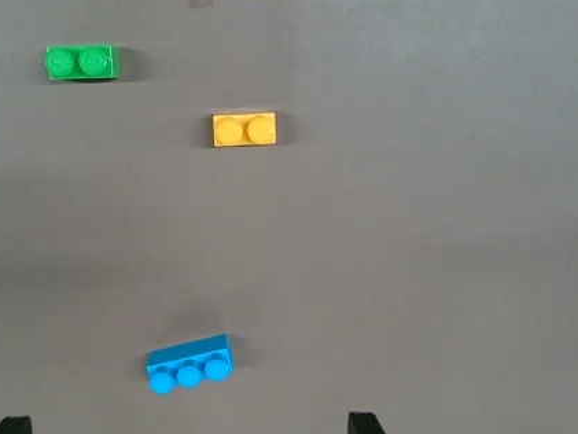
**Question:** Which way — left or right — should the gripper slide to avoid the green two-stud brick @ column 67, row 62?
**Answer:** Right.

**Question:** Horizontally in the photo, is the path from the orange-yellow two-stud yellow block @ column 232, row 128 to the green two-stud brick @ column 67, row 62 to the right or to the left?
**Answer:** Left.

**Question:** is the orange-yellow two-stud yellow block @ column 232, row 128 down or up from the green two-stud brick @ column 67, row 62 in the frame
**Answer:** Down.

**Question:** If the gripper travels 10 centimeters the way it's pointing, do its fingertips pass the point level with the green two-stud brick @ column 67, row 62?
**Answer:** No.

